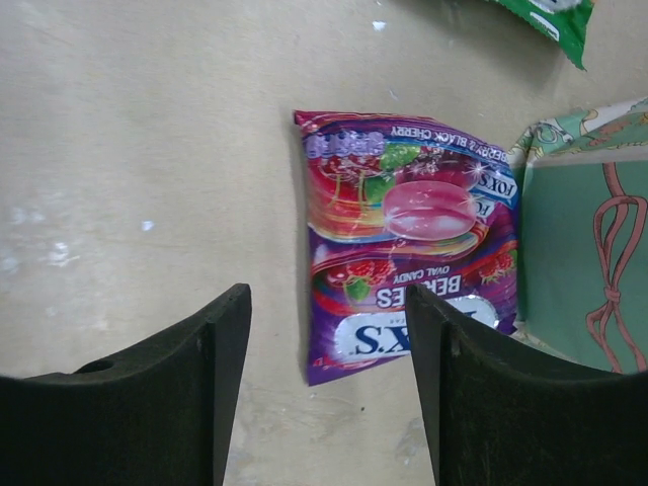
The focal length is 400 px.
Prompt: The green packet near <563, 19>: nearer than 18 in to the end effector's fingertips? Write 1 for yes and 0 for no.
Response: 1

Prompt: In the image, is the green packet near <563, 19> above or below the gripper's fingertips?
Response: above

